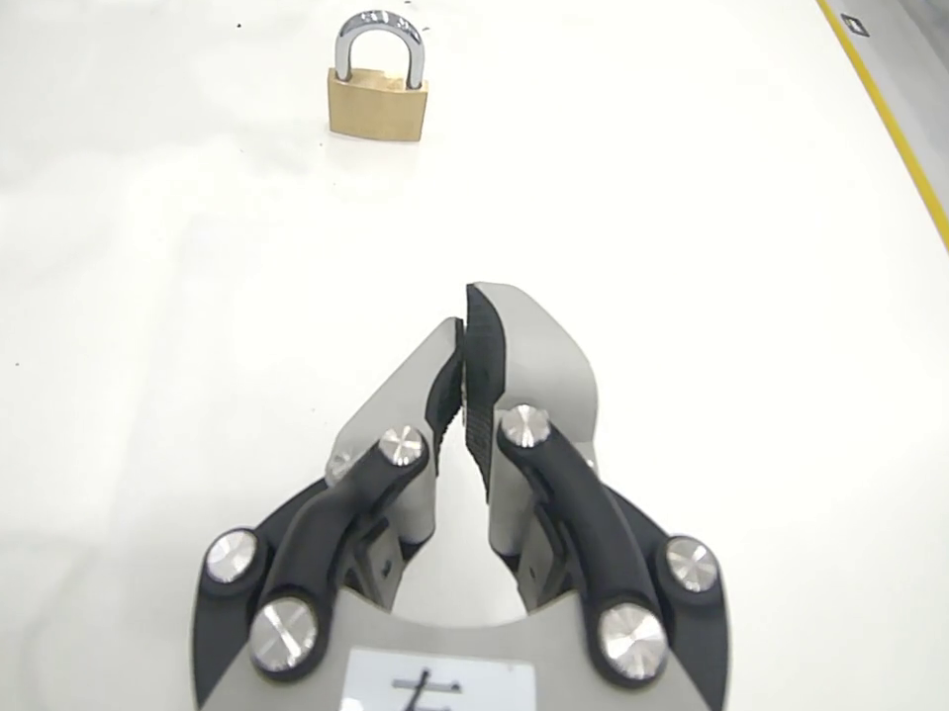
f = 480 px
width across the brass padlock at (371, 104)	43 mm.
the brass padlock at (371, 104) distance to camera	216 mm.
